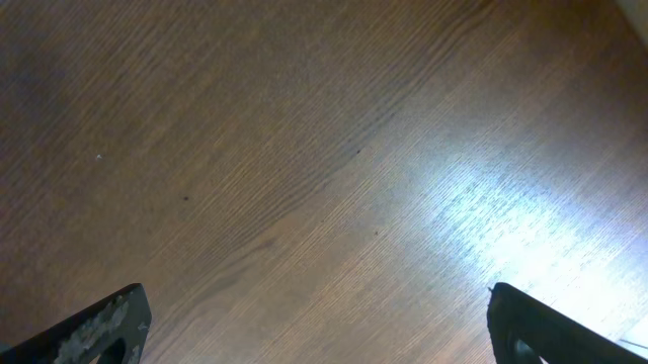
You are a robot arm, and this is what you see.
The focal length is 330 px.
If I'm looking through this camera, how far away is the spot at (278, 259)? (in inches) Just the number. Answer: 12.0
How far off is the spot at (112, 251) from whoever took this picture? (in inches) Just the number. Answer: 11.3
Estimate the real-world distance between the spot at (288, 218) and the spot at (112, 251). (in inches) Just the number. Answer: 6.2
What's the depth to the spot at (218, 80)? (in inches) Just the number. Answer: 10.6
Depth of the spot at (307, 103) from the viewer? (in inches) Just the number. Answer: 11.1
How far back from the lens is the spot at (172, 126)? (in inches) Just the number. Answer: 10.7
